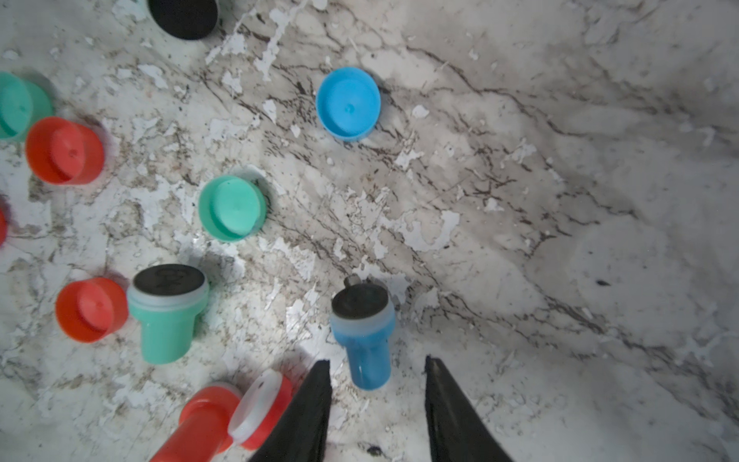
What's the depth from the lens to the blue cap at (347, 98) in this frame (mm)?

112

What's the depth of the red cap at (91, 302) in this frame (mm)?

121

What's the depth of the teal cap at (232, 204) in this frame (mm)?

116

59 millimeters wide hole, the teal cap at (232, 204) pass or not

yes

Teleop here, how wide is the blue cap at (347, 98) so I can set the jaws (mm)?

28

